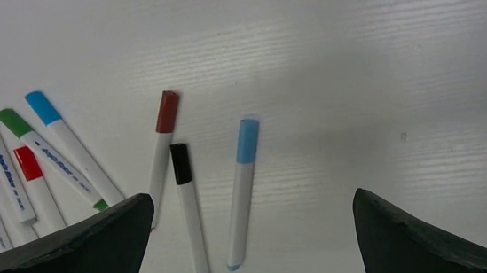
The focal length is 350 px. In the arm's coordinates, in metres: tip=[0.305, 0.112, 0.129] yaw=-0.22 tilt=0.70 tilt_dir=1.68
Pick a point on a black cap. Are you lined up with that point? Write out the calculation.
Black cap: pixel (180, 158)
Spot straight below the gripper: (296, 148)
Offset right in the image ≈ -0.089 m
Offset up in the image ≈ -0.011 m
Image right, in the arm's axes = (cos(yaw), sin(yaw)) = (cos(-0.22), sin(-0.22)) = (0.976, -0.218)
Image up, in the arm's axes = (-sin(yaw), cos(yaw)) = (0.218, 0.976)
Move = offset right * image right + offset up * image up = -0.089 * (0.976, -0.218) + (-0.011) * (0.218, 0.976) = (-0.089, 0.009) m
Goal = tip + move = (0.305, 0.112) + (-0.089, 0.009) = (0.216, 0.121) m
Length of the move = sqrt((-0.089)^2 + 0.009^2) = 0.089 m
Lined up (within 0.02 m)? 0.089 >= 0.02, so no
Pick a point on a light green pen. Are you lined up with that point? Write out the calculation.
Light green pen: pixel (7, 116)
Spot straight below the gripper: (296, 148)
Offset right in the image ≈ -0.252 m
Offset up in the image ≈ 0.019 m
Image right, in the arm's axes = (cos(yaw), sin(yaw)) = (cos(-0.22), sin(-0.22)) = (0.976, -0.218)
Image up, in the arm's axes = (-sin(yaw), cos(yaw)) = (0.218, 0.976)
Move = offset right * image right + offset up * image up = -0.252 * (0.976, -0.218) + 0.019 * (0.218, 0.976) = (-0.242, 0.073) m
Goal = tip + move = (0.305, 0.112) + (-0.242, 0.073) = (0.063, 0.185) m
Length of the move = sqrt((-0.242)^2 + 0.073^2) = 0.253 m
Lined up (within 0.02 m)? 0.253 >= 0.02, so no
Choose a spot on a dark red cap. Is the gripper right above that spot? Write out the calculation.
Dark red cap: pixel (170, 97)
Spot straight below the gripper: (296, 148)
Offset right in the image ≈ -0.093 m
Offset up in the image ≈ 0.036 m
Image right, in the arm's axes = (cos(yaw), sin(yaw)) = (cos(-0.22), sin(-0.22)) = (0.976, -0.218)
Image up, in the arm's axes = (-sin(yaw), cos(yaw)) = (0.218, 0.976)
Move = offset right * image right + offset up * image up = -0.093 * (0.976, -0.218) + 0.036 * (0.218, 0.976) = (-0.083, 0.055) m
Goal = tip + move = (0.305, 0.112) + (-0.083, 0.055) = (0.222, 0.167) m
Length of the move = sqrt((-0.083)^2 + 0.055^2) = 0.100 m
Lined up (within 0.02 m)? 0.100 >= 0.02, so no
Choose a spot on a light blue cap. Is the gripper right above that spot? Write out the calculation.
Light blue cap: pixel (36, 98)
Spot straight below the gripper: (296, 148)
Offset right in the image ≈ -0.217 m
Offset up in the image ≈ 0.035 m
Image right, in the arm's axes = (cos(yaw), sin(yaw)) = (cos(-0.22), sin(-0.22)) = (0.976, -0.218)
Image up, in the arm's axes = (-sin(yaw), cos(yaw)) = (0.218, 0.976)
Move = offset right * image right + offset up * image up = -0.217 * (0.976, -0.218) + 0.035 * (0.218, 0.976) = (-0.204, 0.081) m
Goal = tip + move = (0.305, 0.112) + (-0.204, 0.081) = (0.101, 0.193) m
Length of the move = sqrt((-0.204)^2 + 0.081^2) = 0.219 m
Lined up (within 0.02 m)? 0.219 >= 0.02, so no
